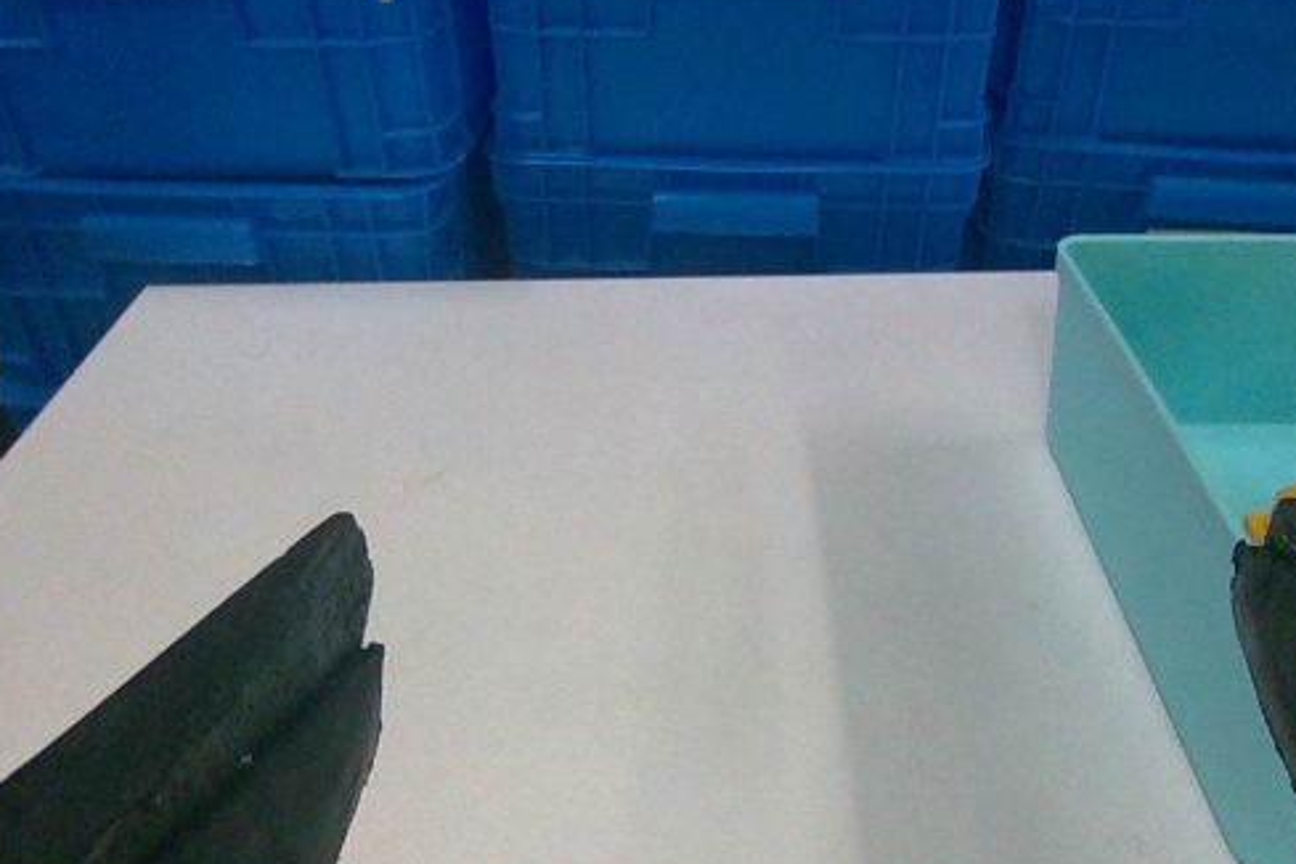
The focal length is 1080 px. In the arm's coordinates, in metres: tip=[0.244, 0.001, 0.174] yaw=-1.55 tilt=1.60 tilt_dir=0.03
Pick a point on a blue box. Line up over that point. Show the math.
Blue box: at (1125, 422)
Spot straight below the gripper: below the image
Offset right in the image: about 0.136 m
Offset up in the image: about 0.243 m
Image right, in the arm's axes = (cos(yaw), sin(yaw)) = (cos(-1.55), sin(-1.55)) = (0.021, -1.000)
Image up, in the arm's axes = (-sin(yaw), cos(yaw)) = (1.000, 0.021)
Move = offset right * image right + offset up * image up = 0.136 * (0.021, -1.000) + 0.243 * (1.000, 0.021) = (0.246, -0.131) m
New position = tip + move = (0.244, 0.001) + (0.246, -0.131) = (0.490, -0.130) m
Length of the move = sqrt(0.246^2 + (-0.131)^2) = 0.279 m
Lined up to begin with (within 0.02 m)? 0.279 >= 0.02, so no
